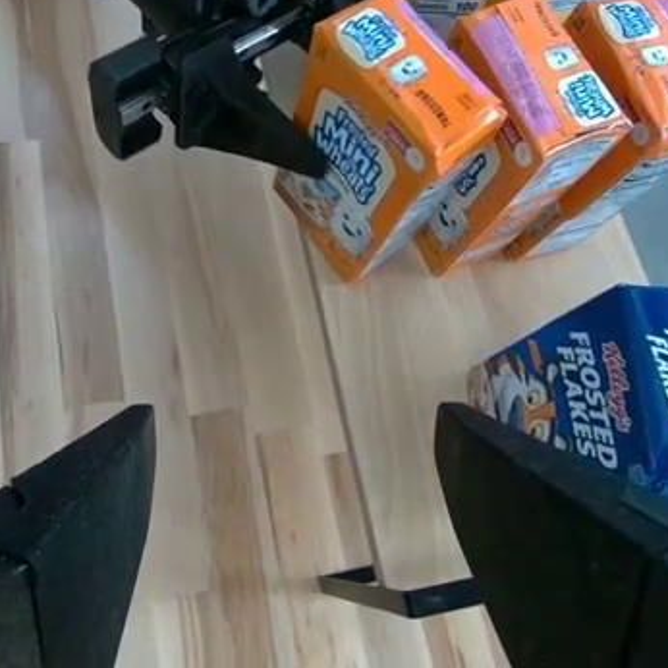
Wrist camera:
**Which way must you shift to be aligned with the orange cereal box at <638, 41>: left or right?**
From what I can see, right.

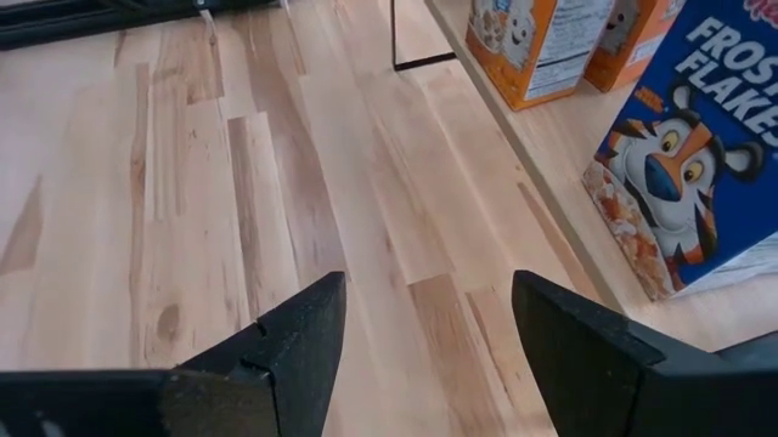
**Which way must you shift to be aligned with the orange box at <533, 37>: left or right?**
From what I can see, right.

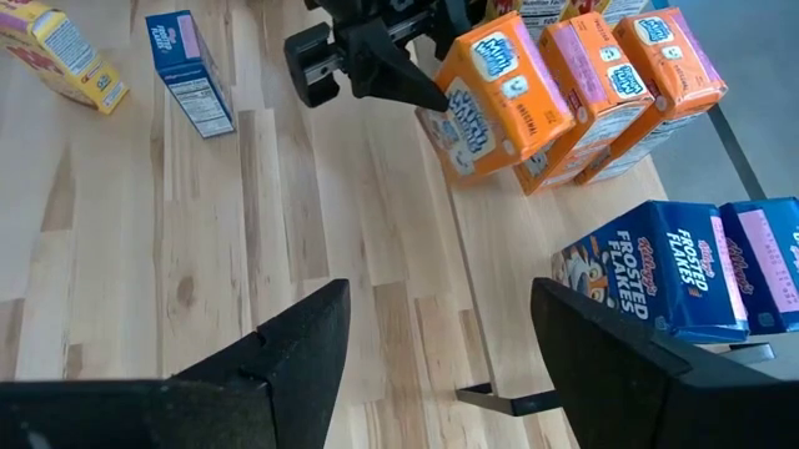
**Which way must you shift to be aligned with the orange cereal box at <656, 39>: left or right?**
From what I can see, right.

